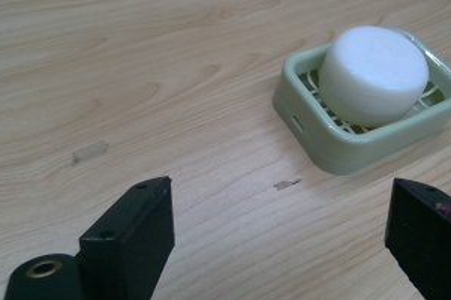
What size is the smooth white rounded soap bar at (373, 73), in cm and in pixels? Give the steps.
Real span ~ 6.9 cm
Edge pixels: (349, 122), (395, 31)
Span in the image = sqrt((395 - 349)**2 + (122 - 31)**2) = 102 px
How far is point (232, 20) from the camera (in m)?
0.286
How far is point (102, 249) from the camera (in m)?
0.065
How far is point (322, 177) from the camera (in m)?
0.215
